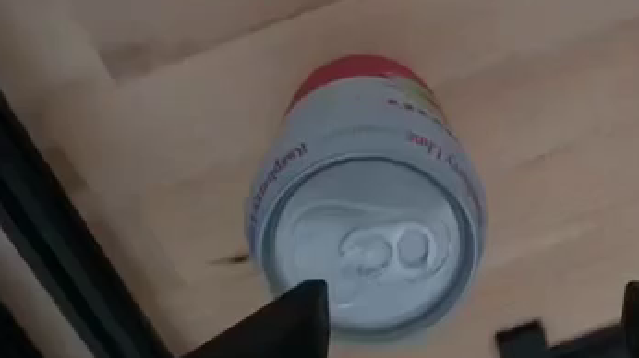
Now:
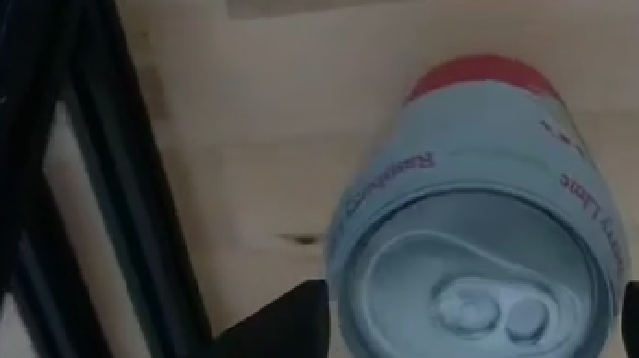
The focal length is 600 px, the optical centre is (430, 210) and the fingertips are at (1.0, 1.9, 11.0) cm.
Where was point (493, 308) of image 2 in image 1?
[386, 247]
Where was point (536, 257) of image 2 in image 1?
[404, 199]
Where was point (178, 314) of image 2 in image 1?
[139, 354]
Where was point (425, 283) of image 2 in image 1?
[330, 242]
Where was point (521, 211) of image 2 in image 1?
[384, 167]
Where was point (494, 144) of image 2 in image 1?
[351, 126]
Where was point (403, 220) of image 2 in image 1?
[298, 199]
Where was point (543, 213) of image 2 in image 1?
[400, 164]
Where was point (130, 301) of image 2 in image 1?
[91, 356]
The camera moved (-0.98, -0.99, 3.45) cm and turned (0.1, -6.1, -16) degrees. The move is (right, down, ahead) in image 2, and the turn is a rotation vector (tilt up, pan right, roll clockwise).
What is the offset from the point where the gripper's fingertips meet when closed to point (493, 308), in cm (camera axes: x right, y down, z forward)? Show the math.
Same point in image 1: (386, 247)
Lens distortion: small
Corrected for the turn = (386, 247) rotated by (-0.1, 6.1, 16) degrees = (441, 243)
Shift in y = 243 − 308 = -65 px
Pixels from centre = 243 − 210 = 33 px
Depth = (focal length × move down − pixels from centre × move ahead) / shift = (600 × (-0.99) − 33 × 3.45) / (-65) = (-594 − 113.85) / (-65) = -707.85 / (-65) = 10.9 cm
Right of the camera = (x − centre x) × depth / focal length = (493 − 430) × 10.9 / 600 = 1.1 cm
Down from the camera = (y − centre y) × depth / focal length = (308 − 210) × 10.9 / 600 = 1.8 cm
From the fingertips = (right, down, depth) − fingertips = (1.1, 1.8, 10.9) − (1.0, 1.9, 11.0) = (0.1, -0.1, -0.1) cm
Between the fingers? yes
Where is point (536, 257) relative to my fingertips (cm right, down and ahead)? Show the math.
Same point in image 1: (404, 199)
Lens distortion: small
Corrected for the turn = (404, 199) rotated by (-0.1, 6.1, 16) degrees = (471, 202)
Shift in x = 471 − 536 = -65 px
Pixels from centre = 471 − 430 = 41 px
Depth = (focal length × move right − pixels from centre × move ahead) / shift = (600 × (-0.98) − 41 × 3.45) / (-65) = (-588 − 141.45) / (-65) = -729.45 / (-65) = 11.2 cm
Right of the camera = (x − centre x) × depth / focal length = (536 − 430) × 11.2 / 600 = 2.0 cm
Down from the camera = (y − centre y) × depth / focal length = (257 − 210) × 11.2 / 600 = 0.9 cm
From the fingertips = (right, down, depth) − fingertips = (2.0, 0.9, 11.2) − (1.0, 1.9, 11.0) = (1.0, -1.0, 0.2) cm
Between the fingers? maybe
